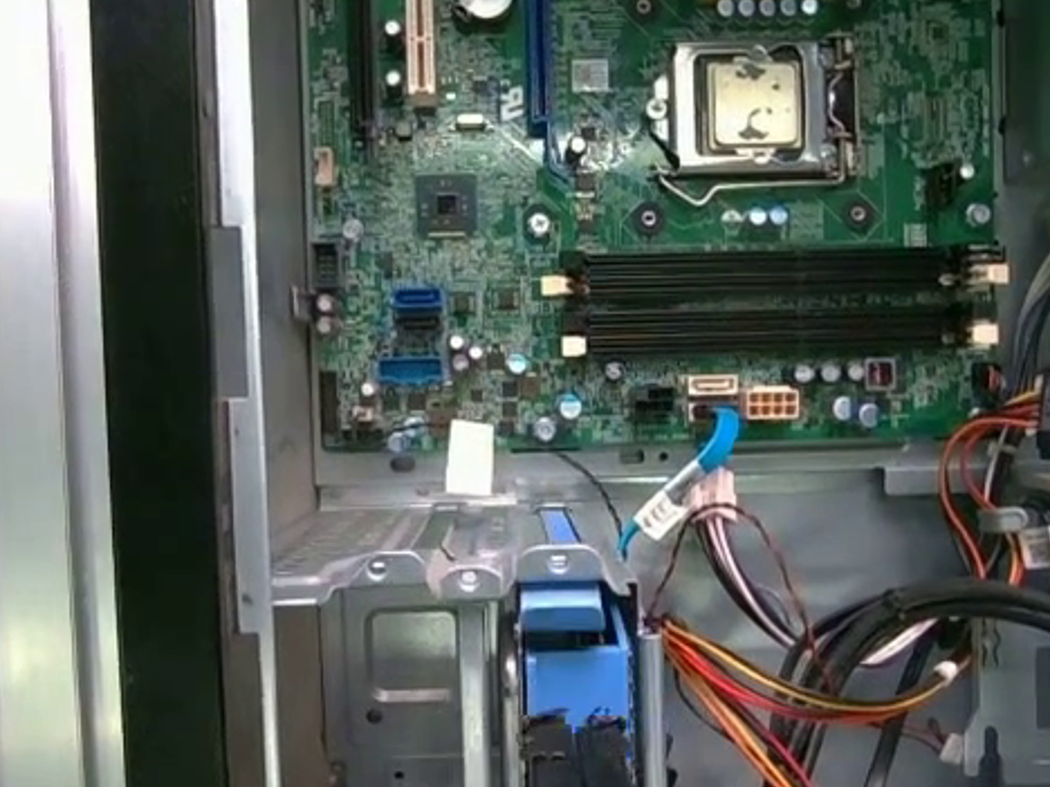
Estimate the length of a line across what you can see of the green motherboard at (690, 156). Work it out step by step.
True size: about 24.5 cm
Edges: (313, 161), (993, 153)
Size in pixels = sqrt((993 - 313)^2 + (161 - 153)^2) = 680 px
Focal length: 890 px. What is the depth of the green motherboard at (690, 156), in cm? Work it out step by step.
Depth = focal length * true size / size in pixels = 890 * 24.5 / 680 = 32.1 cm
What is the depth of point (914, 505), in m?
0.334
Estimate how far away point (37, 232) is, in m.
0.333
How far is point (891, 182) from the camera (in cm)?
31.9
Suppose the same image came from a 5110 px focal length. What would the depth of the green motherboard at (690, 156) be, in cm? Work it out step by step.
Depth = focal length * true size / size in pixels = 5110 * 24.5 / 680 = 184.1 cm
